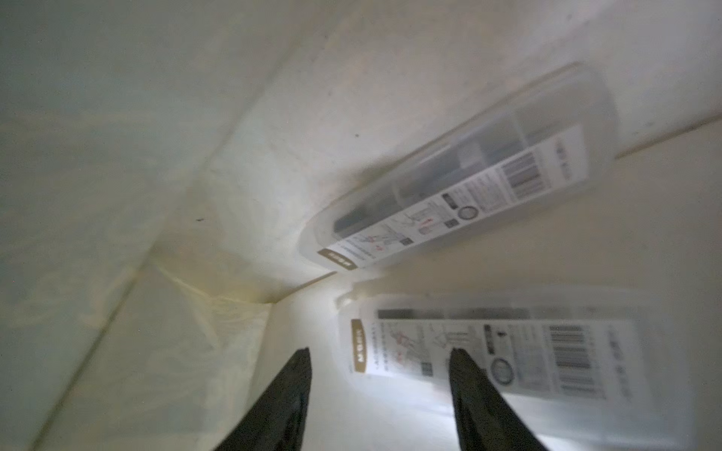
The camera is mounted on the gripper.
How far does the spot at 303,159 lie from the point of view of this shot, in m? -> About 0.099 m.
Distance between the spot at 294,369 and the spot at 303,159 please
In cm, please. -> roughly 6.9 cm
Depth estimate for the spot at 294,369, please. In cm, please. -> Around 8.0 cm.
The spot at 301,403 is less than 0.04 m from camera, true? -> No.
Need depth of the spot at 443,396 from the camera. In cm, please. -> Somewhere near 12.2 cm.
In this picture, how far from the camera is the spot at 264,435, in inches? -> Its depth is about 2.4 in.
